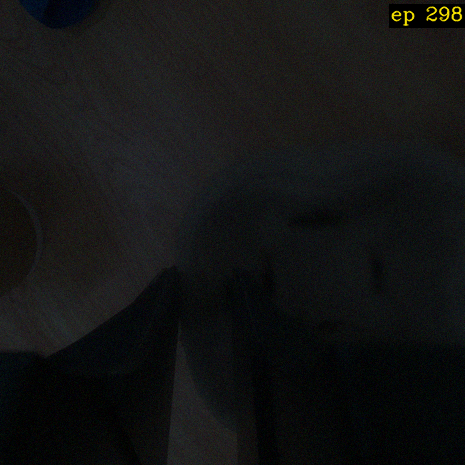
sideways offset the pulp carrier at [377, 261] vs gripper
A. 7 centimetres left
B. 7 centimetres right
B.
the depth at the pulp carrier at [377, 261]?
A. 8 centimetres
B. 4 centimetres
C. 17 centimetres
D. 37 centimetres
C.
